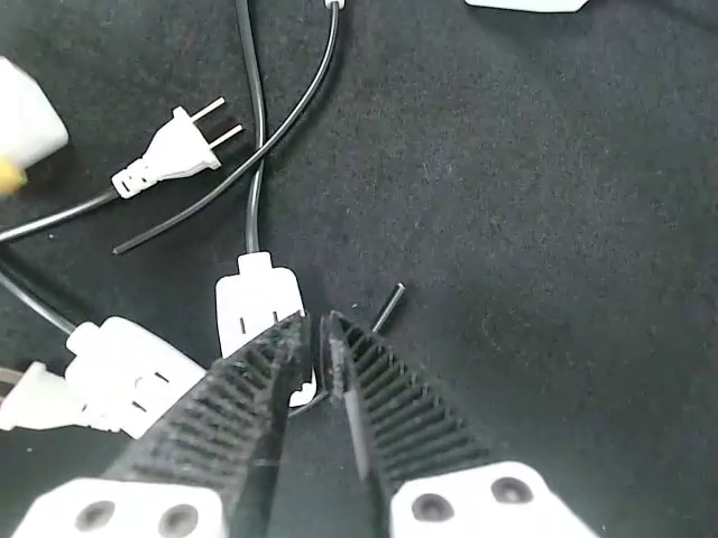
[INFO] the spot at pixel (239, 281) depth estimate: 181 millimetres
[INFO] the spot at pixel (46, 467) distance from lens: 190 millimetres
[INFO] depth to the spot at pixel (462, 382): 197 millimetres
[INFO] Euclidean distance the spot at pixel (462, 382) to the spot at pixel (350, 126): 110 millimetres
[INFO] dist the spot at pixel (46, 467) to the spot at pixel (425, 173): 182 millimetres
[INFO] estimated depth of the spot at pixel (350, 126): 203 millimetres
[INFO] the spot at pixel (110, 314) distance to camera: 195 millimetres
